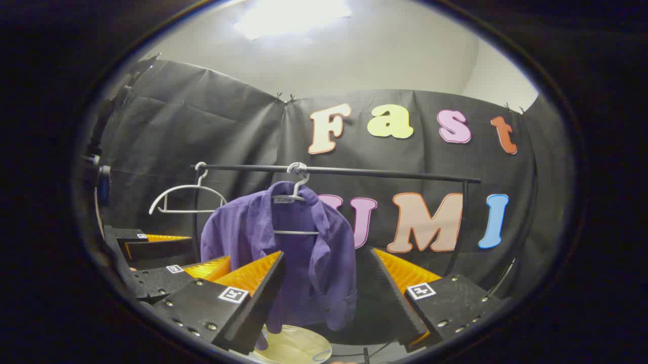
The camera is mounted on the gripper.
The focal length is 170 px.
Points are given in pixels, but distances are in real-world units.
point column 397, row 75 to point column 393, row 78 straight line	47 mm
point column 272, row 97 depth value	1002 mm
point column 312, row 208 depth	376 mm
estimated depth of point column 393, row 78	784 mm
point column 295, row 106 z distance from camera	1090 mm
point column 397, row 75 z-depth	771 mm
